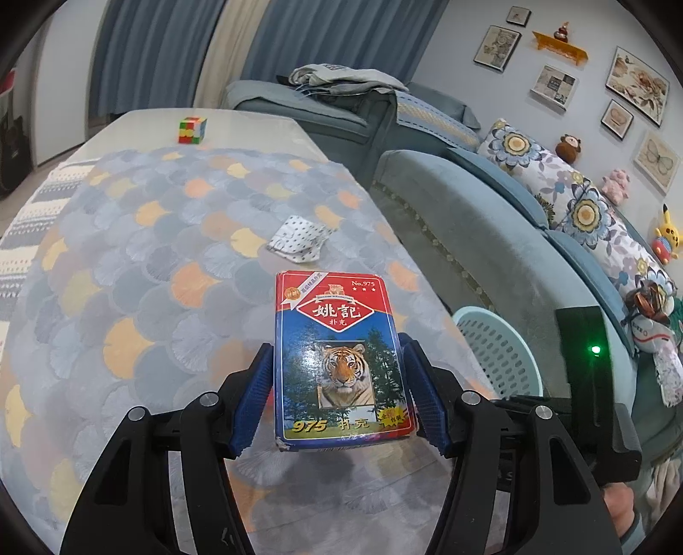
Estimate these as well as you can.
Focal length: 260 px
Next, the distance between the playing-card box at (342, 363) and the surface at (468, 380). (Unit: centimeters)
22.4

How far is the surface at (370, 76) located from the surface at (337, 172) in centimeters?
111.1

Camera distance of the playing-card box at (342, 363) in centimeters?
11.0

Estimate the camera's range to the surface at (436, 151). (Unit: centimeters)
119.4

